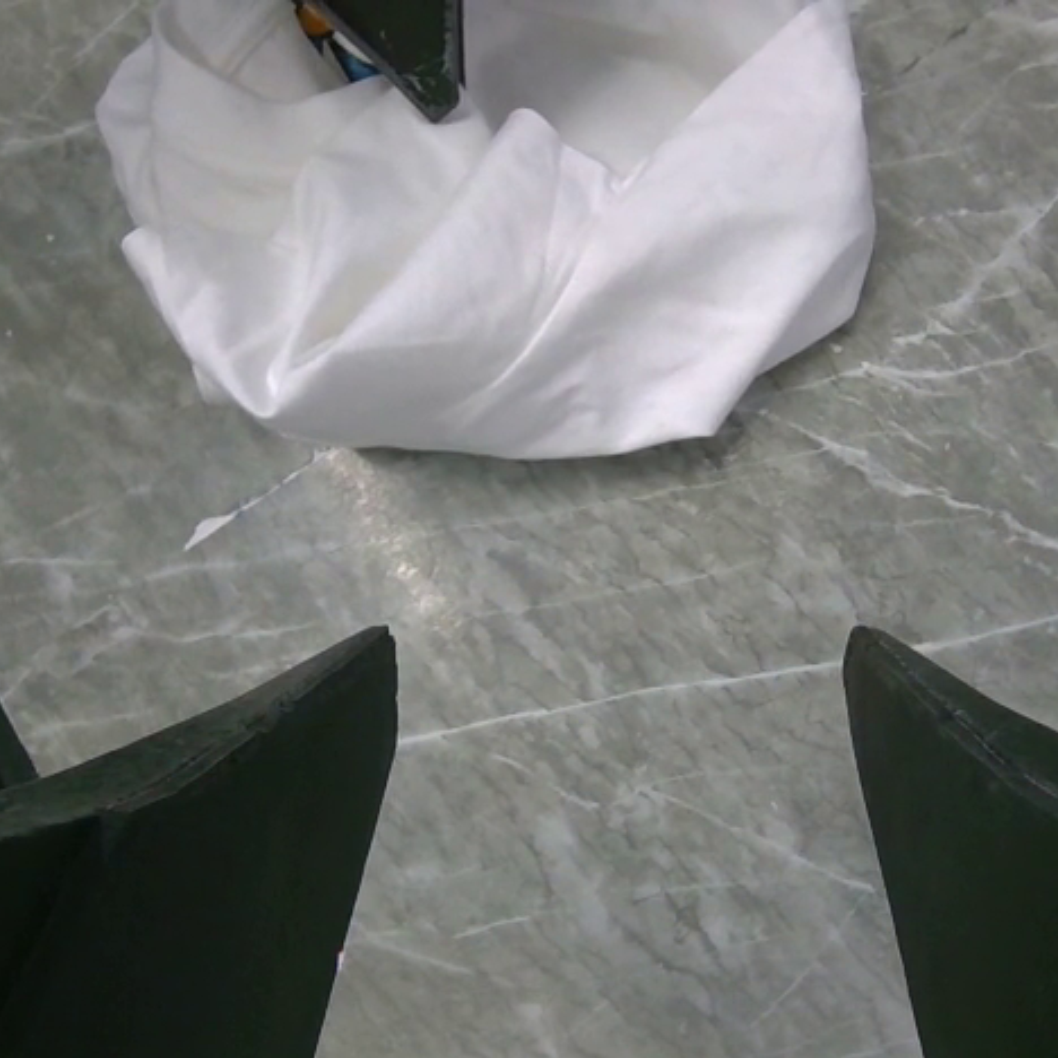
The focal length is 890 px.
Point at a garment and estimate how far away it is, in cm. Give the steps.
Position in the image: (566, 270)
Opposite edges: (134, 229), (873, 229)
Apparent size = 873 - 134 = 739 px
Physical size: about 23.5 cm
Depth = focal length * physical size / apparent size = 890 * 23.5 / 739 = 28.3 cm
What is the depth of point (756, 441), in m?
0.340
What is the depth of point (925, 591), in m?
0.330
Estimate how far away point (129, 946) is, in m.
0.073
